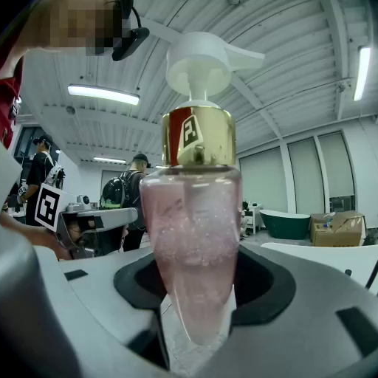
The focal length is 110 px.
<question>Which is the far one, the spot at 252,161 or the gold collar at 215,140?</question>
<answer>The spot at 252,161.</answer>
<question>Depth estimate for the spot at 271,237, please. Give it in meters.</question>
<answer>Approximately 2.272 m.</answer>
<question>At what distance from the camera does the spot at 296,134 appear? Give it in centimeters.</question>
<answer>Approximately 218.7 cm.</answer>
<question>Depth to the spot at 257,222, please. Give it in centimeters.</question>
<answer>Approximately 297.2 cm.</answer>
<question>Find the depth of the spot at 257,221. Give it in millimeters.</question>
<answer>Approximately 2932 mm.</answer>
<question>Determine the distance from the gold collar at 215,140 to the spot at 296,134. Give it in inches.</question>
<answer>Approximately 160.0 in.</answer>
